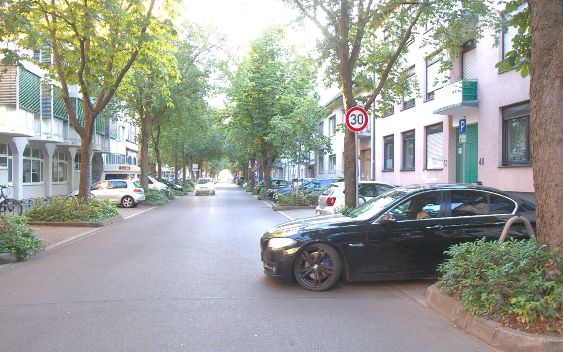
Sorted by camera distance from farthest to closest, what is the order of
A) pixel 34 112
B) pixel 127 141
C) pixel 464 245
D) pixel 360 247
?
pixel 127 141 → pixel 34 112 → pixel 360 247 → pixel 464 245

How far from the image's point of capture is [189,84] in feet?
101

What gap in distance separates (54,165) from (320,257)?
95.2 ft

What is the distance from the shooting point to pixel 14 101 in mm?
23527

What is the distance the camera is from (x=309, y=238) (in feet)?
23.3

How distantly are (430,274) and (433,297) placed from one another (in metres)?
1.13

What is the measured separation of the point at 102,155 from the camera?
4480cm

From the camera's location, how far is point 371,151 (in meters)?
32.0

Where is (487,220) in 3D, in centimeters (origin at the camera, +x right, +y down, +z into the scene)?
(294, 60, 720)

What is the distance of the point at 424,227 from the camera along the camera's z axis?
285 inches

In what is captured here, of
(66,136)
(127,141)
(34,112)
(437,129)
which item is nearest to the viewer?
(437,129)

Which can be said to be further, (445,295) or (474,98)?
(474,98)

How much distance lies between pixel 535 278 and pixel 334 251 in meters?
2.67

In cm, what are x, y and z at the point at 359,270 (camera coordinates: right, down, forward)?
(110, 126, 712)

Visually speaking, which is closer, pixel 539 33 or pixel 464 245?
pixel 539 33

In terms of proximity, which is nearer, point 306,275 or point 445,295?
point 445,295

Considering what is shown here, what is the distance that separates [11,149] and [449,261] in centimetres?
2577

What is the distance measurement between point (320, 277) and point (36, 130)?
2545 cm

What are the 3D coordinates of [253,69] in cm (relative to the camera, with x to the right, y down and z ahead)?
(-200, -738, 3717)

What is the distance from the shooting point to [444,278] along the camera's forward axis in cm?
643

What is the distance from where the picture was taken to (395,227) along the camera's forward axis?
7.16 meters

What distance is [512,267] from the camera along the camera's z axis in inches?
212

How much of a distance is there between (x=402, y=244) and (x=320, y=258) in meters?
1.19
